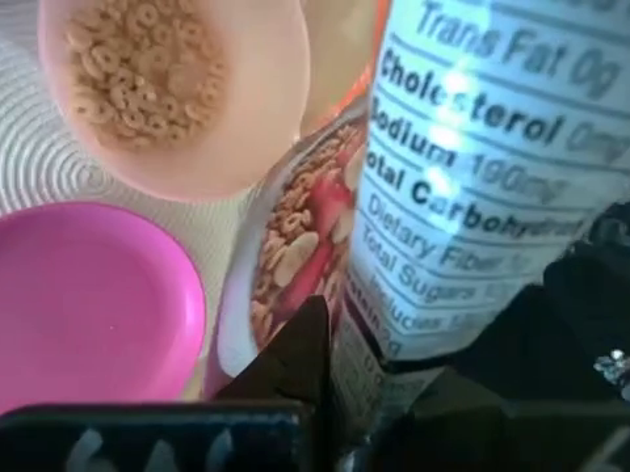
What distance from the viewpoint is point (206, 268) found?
0.361 metres

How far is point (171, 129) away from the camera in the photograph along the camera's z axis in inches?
12.21

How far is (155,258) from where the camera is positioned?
1.044 ft

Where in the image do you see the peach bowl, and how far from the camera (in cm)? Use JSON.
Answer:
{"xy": [177, 91], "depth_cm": 30.6}

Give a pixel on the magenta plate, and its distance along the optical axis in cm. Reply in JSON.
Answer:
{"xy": [41, 321], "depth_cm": 28.0}

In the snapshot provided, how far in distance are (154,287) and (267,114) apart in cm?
16.2

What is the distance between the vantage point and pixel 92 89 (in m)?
0.267

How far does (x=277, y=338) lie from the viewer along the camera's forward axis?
0.079 metres

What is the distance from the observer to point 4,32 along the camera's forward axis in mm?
236

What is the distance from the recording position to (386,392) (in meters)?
0.064

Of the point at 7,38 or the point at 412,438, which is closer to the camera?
the point at 412,438

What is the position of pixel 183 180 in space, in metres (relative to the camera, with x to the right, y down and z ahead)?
(-0.098, -0.041, 0.311)

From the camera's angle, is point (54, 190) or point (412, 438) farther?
point (54, 190)

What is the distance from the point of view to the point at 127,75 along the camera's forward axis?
278 mm

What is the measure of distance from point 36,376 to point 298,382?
30.4cm

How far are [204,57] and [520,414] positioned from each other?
0.328m

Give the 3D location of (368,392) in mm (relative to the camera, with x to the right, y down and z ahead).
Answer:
(8, 25, 69)

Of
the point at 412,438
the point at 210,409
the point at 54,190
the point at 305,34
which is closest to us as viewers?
the point at 210,409

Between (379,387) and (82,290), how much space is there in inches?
11.35
